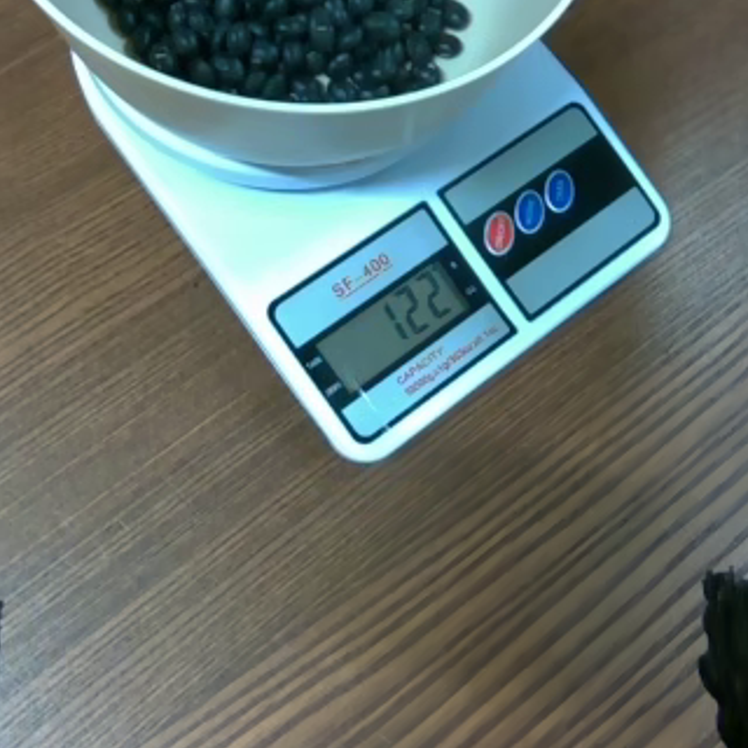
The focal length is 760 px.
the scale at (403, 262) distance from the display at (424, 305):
1.6cm
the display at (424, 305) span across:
1.9cm
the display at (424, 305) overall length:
5.0cm
